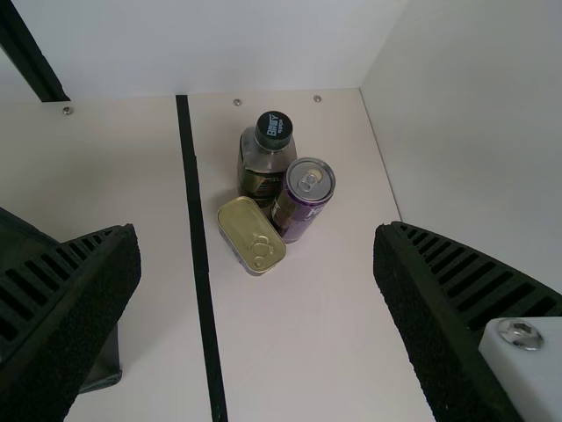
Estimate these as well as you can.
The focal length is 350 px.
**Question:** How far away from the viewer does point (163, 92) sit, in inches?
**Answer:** roughly 21.5 inches

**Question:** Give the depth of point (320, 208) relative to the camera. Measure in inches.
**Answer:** roughly 14.9 inches

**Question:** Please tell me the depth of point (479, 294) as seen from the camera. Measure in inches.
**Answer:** roughly 3.0 inches

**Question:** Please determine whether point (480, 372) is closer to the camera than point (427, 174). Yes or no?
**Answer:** yes

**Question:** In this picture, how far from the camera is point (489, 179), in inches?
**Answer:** roughly 14.9 inches

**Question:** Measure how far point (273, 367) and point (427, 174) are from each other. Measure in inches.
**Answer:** roughly 13.0 inches

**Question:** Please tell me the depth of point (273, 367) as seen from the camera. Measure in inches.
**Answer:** roughly 17.0 inches

